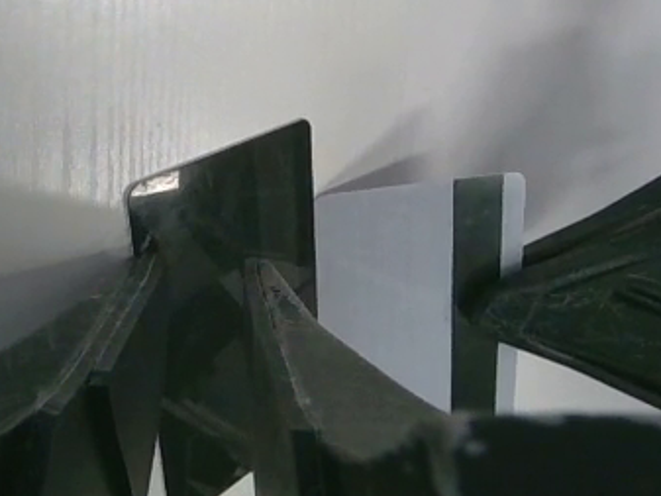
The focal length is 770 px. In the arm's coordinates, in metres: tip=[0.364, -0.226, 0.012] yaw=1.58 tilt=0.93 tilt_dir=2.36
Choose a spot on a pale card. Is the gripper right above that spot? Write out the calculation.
Pale card: at (416, 275)
Spot straight below the gripper: (172, 257)
Offset right in the picture ≈ 0.070 m
Offset up in the picture ≈ -0.021 m
Picture right, in the arm's axes = (cos(yaw), sin(yaw)) = (cos(1.58), sin(1.58)) = (-0.009, 1.000)
Picture up, in the arm's axes = (-sin(yaw), cos(yaw)) = (-1.000, -0.009)
Move = offset right × picture right + offset up × picture up = 0.070 × (-0.009, 1.000) + (-0.021) × (-1.000, -0.009) = (0.020, 0.070) m
New position = tip + move = (0.364, -0.226) + (0.020, 0.070) = (0.384, -0.156) m
Length of the move = √(0.020² + 0.070²) = 0.073 m
Lined up (within 0.02 m)? 0.073 ≥ 0.02, so no
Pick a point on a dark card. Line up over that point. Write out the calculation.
Dark card: at (230, 198)
Spot straight below the gripper: (172, 257)
Offset right in the picture ≈ 0.016 m
Offset up in the picture ≈ 0.009 m
Picture right, in the arm's axes = (cos(yaw), sin(yaw)) = (cos(1.58), sin(1.58)) = (-0.009, 1.000)
Picture up, in the arm's axes = (-sin(yaw), cos(yaw)) = (-1.000, -0.009)
Move = offset right × picture right + offset up × picture up = 0.016 × (-0.009, 1.000) + 0.009 × (-1.000, -0.009) = (-0.009, 0.016) m
New position = tip + move = (0.364, -0.226) + (-0.009, 0.016) = (0.355, -0.210) m
Length of the move = √((-0.009)² + 0.016²) = 0.018 m
Lined up already (within 0.02 m)? 0.018 < 0.02, so yes
